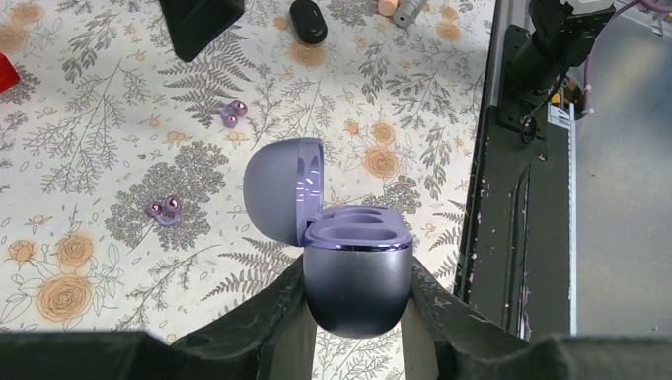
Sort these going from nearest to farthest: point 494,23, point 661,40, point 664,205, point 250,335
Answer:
point 250,335
point 664,205
point 494,23
point 661,40

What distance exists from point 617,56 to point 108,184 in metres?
0.753

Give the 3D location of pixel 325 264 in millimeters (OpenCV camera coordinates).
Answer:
(-2, 17, 97)

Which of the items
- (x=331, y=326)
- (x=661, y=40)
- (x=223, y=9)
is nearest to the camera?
(x=331, y=326)

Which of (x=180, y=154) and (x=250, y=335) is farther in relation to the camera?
(x=180, y=154)

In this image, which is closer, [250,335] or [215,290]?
[250,335]

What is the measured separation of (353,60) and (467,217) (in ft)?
0.803

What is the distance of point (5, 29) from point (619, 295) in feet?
2.396

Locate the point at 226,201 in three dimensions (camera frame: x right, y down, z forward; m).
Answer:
(-0.107, 0.012, 0.428)

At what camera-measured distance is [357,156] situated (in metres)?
0.483

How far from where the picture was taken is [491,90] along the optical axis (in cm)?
57.7

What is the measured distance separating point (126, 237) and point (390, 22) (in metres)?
0.433

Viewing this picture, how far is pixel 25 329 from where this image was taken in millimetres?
346

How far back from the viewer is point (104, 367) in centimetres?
3.3

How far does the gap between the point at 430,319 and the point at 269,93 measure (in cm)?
44.7

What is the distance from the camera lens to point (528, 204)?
1.624 feet

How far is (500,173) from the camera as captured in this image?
0.510 m

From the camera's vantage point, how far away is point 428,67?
0.572m

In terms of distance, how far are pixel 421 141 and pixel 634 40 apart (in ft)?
1.617

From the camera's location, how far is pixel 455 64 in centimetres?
58.5

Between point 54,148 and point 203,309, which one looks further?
point 54,148

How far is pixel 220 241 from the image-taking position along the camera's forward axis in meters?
0.408

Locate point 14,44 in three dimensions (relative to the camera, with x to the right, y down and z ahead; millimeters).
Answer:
(-329, -148, 464)
